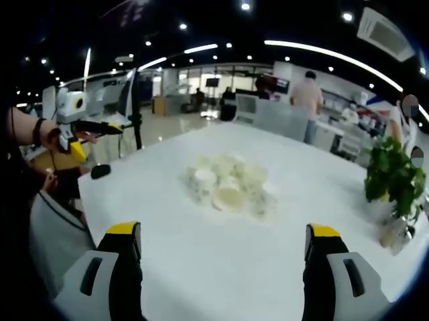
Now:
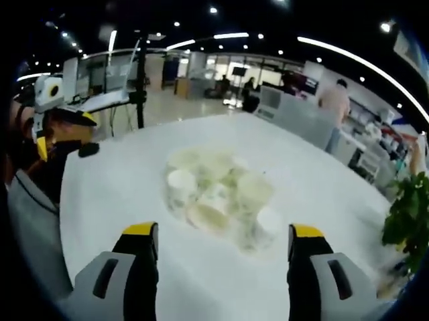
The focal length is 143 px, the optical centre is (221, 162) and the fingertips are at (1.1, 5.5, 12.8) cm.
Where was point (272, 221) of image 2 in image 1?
[273, 188]
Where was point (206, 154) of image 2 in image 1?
[213, 157]
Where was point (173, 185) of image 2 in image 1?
[200, 178]
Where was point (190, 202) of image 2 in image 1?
[213, 190]
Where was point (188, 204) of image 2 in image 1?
[212, 192]
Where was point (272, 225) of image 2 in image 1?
[274, 191]
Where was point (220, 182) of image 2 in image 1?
[229, 175]
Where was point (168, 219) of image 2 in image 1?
[195, 208]
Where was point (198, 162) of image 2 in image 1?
[211, 163]
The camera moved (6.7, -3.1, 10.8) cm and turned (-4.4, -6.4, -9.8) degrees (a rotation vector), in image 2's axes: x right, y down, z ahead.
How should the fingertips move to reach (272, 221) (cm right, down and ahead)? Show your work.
Match in image 1: (273, 188)
Lens distortion: too large to triangulate
Estimated depth ≈ 19.6 cm
Right of the camera ≈ 7.7 cm
Down from the camera ≈ 8.9 cm
Offset = (right, down, depth) - fingertips = (7.7, 8.9, 19.6) - (1.1, 5.5, 12.8) = (6.6, 3.4, 6.8) cm
Between the fingers? no
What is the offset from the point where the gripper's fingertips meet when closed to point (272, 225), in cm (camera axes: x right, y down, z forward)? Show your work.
Match in image 1: (274, 191)
Lens distortion: too large to triangulate
Estimated depth ≈ 19.0 cm
Right of the camera ≈ 7.6 cm
Down from the camera ≈ 9.4 cm
Offset = (right, down, depth) - fingertips = (7.6, 9.4, 19.0) - (1.1, 5.5, 12.8) = (6.5, 3.9, 6.2) cm
Between the fingers? no
